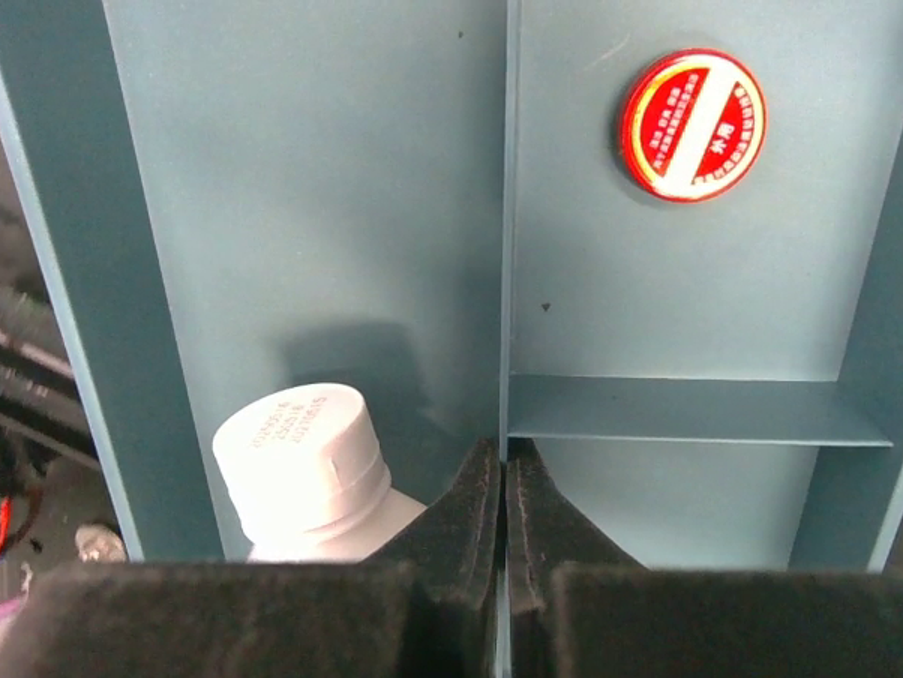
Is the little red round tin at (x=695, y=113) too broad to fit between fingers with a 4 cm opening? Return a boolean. False
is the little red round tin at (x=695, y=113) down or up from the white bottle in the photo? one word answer Up.
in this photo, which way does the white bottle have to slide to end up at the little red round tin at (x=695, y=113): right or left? Right.
